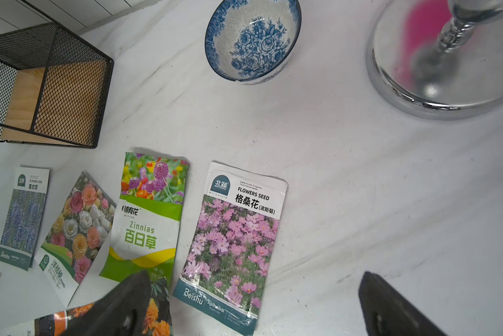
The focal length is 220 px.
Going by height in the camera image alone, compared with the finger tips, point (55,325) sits lower.
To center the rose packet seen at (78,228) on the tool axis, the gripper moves 310 millimeters to the left and 185 millimeters down.
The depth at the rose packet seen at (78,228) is 386 millimeters.
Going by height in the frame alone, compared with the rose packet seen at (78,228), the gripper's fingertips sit lower.
